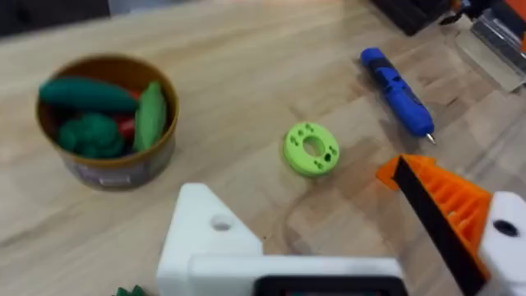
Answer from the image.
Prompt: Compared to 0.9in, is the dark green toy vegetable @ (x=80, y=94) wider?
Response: yes

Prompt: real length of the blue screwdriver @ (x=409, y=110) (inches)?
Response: Probably 8.9in.

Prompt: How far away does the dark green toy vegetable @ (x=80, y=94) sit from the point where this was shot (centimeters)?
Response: The depth is 30.9cm.

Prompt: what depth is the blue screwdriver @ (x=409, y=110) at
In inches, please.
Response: It's about 21.3in away.

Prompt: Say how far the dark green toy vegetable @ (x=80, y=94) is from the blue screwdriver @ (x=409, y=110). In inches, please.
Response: I'd say 20.1in.

